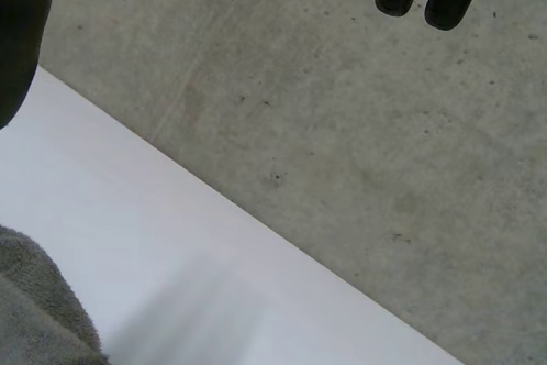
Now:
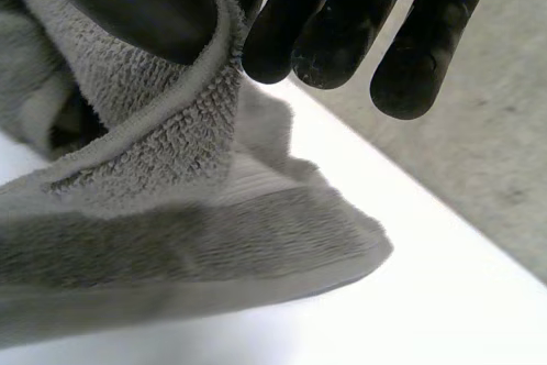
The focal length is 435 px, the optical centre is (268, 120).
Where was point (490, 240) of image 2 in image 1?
[259, 220]
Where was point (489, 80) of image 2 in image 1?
[246, 77]
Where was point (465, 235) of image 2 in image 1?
[231, 224]
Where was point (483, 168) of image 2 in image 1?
[249, 158]
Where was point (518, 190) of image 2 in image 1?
[278, 175]
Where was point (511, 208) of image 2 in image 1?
[273, 191]
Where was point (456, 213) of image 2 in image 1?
[230, 201]
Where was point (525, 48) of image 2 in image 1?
[273, 47]
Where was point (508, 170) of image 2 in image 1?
[268, 158]
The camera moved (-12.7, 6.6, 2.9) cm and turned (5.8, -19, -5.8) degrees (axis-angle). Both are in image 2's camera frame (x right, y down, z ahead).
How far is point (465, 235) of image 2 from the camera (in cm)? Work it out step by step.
Match in image 1: (231, 224)
Lens distortion: small
Without the rotation = (231, 224) rotated by (-5.8, 19, 5.8) degrees = (365, 278)
Disparity in x = 365 - 465 = -100 px
Pixels from centre = 365 - 268 = 97 px
Depth = (focal length * move right - pixels from centre * move ahead) / disparity = (435 * (-12.7) - 97 * 2.9) / (-100) = (-5524.5 - 281.3) / (-100) = -5805.8 / (-100) = 58.1 cm
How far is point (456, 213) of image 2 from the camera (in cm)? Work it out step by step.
Match in image 1: (230, 201)
Lens distortion: small
Without the rotation = (230, 201) rotated by (-5.8, 19, 5.8) degrees = (366, 253)
Disparity in x = 366 - 456 = -90 px
Pixels from centre = 366 - 268 = 98 px
Depth = (focal length * move right - pixels from centre * move ahead) / disparity = (435 * (-12.7) - 98 * 2.9) / (-90) = (-5524.5 - 284.2) / (-90) = -5808.7 / (-90) = 64.5 cm
